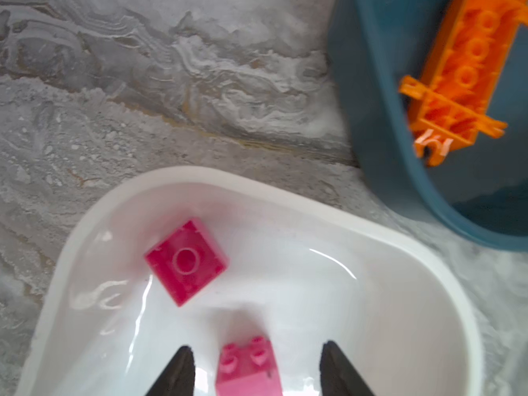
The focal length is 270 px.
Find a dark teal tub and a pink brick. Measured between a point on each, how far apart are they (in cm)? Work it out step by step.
Dark teal tub: pixel (524, 191), depth ≈ 15.9 cm
Pink brick: pixel (187, 259), depth ≈ 13.9 cm
Difference across the image ≈ 20.0 cm
Depth difference = 15.9 − 13.9 = 2.0 cm
Distance = √(difference across the image² + depth difference²) = √(20.0² + 2.0²) = 20.1 cm
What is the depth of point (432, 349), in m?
0.118
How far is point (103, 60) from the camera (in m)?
0.165
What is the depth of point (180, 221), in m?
0.141
